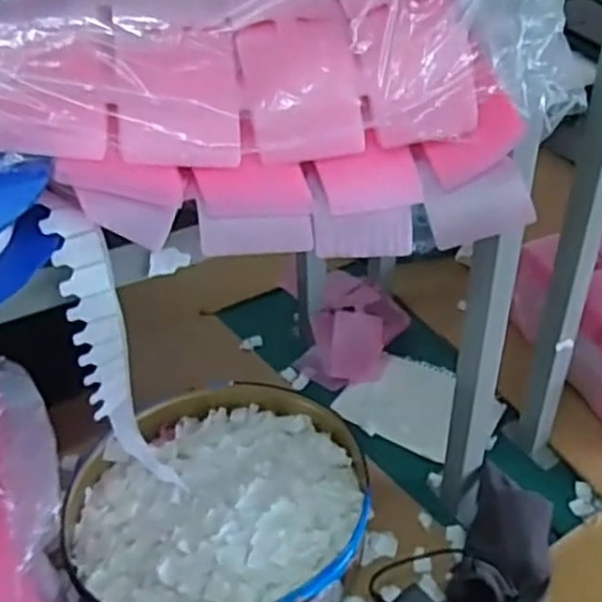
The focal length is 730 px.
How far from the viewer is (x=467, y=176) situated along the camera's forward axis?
50.2 cm

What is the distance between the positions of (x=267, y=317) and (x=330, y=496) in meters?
0.37

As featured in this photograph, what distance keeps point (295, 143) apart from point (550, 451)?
0.58 metres

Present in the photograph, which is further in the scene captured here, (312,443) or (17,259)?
(312,443)

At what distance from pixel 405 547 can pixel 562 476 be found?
8.47 inches

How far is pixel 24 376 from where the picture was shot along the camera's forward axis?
2.517ft

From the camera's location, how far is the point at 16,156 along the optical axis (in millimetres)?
415

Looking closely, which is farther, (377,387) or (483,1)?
(377,387)

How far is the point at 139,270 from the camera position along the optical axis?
18.53 inches

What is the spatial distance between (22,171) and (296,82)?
17.8 cm

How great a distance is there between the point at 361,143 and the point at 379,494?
0.47 meters

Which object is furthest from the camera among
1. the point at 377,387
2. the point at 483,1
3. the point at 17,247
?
the point at 377,387

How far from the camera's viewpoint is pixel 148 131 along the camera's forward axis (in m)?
0.45

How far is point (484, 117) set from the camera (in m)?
0.49

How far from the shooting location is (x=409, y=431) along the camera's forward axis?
0.92 m

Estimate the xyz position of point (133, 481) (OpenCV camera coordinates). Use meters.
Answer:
(-0.180, 0.194, 0.835)

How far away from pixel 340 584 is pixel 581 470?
12.91 inches

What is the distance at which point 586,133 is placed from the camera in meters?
0.64

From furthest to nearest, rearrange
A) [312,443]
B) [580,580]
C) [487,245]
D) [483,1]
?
[312,443] → [580,580] → [487,245] → [483,1]

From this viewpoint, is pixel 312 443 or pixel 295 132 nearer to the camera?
pixel 295 132

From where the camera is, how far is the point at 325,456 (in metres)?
0.84

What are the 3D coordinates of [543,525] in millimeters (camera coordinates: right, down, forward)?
(251, 232, 756)

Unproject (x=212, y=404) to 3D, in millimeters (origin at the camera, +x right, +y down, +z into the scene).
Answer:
(-101, 120, 884)
